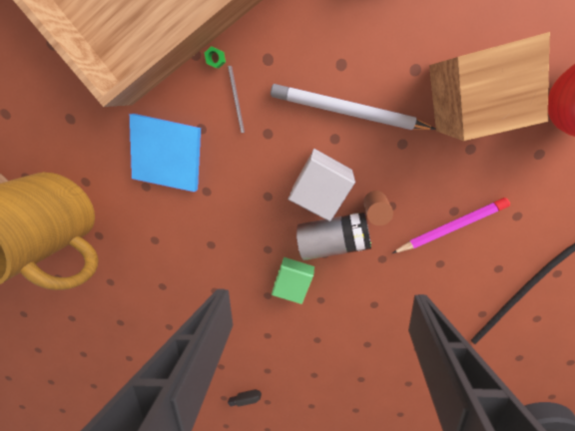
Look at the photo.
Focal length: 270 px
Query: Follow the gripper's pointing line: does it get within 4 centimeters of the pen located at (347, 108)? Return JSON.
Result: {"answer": false}
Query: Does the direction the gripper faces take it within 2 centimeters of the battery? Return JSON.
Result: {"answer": false}
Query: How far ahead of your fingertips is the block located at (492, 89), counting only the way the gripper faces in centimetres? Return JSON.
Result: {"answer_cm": 10}
